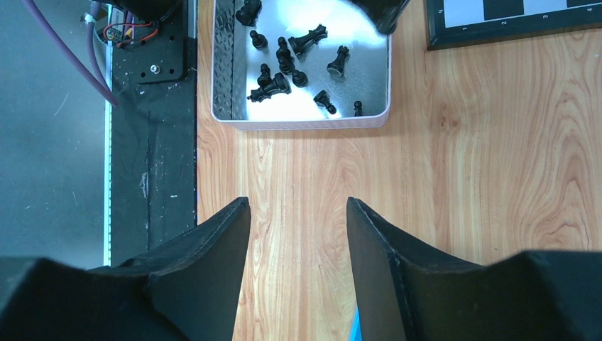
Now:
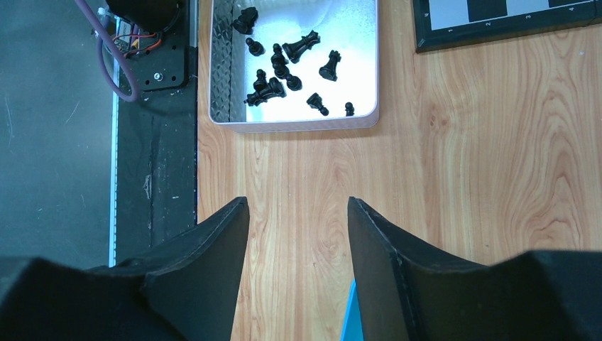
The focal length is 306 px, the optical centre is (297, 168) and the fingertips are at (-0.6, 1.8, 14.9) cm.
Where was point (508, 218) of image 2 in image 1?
[518, 222]
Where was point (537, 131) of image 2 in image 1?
[549, 134]
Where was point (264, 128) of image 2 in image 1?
[269, 127]
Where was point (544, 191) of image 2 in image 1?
[555, 195]
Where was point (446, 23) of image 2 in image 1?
[460, 20]
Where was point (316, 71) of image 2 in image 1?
[324, 68]
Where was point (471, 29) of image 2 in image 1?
[486, 28]
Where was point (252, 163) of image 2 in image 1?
[255, 162]
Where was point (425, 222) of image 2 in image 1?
[434, 225]
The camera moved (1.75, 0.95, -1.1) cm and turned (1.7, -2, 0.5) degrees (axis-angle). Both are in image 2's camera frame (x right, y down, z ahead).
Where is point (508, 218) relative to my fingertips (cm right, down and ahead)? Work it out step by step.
Same point in image 1: (518, 222)
Lens distortion: small
Corrected for the turn = (518, 222) rotated by (-1.7, 2, -0.5) degrees = (537, 231)
Disparity in x = 537 - 508 = 29 px
Pixels from centre = 537 - 297 = 240 px
Depth = (focal length * move right - pixels from centre * move ahead) / disparity = (306 * 1.75 - 240 * (-1.1)) / 29 = (535.5 - (-264)) / 29 = 799.5 / 29 = 27.6 cm
Right of the camera: about 19.3 cm
Down from the camera: about 4.5 cm
From the fingertips = (right, down, depth) - fingertips = (19.3, 4.5, 27.6) - (-0.6, 1.8, 14.9) = (19.9, 2.7, 12.7) cm
Would the fingertips close on that exact spot? no
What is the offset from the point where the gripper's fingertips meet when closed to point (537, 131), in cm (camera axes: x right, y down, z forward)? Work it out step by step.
Same point in image 1: (549, 134)
Lens distortion: small
Corrected for the turn = (549, 134) rotated by (-1.7, 2, -0.5) degrees = (566, 140)
Disparity in x = 566 - 537 = 29 px
Pixels from centre = 566 - 297 = 269 px
Depth = (focal length * move right - pixels from centre * move ahead) / disparity = (306 * 1.75 - 269 * (-1.1)) / 29 = (535.5 - (-295.9)) / 29 = 831.4 / 29 = 28.7 cm
Right of the camera: about 22.8 cm
Down from the camera: about -3.5 cm
From the fingertips = (right, down, depth) - fingertips = (22.8, -3.5, 28.7) - (-0.6, 1.8, 14.9) = (23.4, -5.3, 13.8) cm
Would the fingertips close on that exact spot? no
